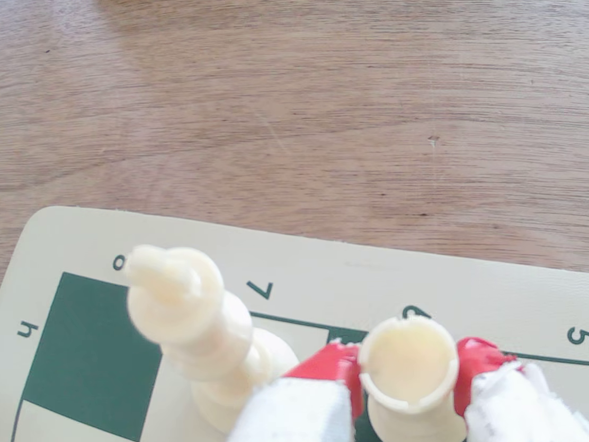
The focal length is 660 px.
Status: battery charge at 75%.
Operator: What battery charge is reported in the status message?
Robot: 75%
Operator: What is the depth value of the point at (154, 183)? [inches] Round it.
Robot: 7 in.
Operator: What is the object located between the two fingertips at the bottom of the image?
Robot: It is a cream rook.
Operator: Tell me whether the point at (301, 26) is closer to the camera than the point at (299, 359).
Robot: No.
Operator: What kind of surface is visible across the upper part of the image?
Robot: It is a brown surface with a wood grain.
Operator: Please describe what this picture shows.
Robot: A gripper with red and white fingers is positioned around a cream rook, beside another cream chess piece on a green and off-white chessboard.
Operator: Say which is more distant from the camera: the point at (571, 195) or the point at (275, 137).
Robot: The point at (275, 137).
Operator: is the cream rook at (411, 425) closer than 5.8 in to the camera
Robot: Yes.
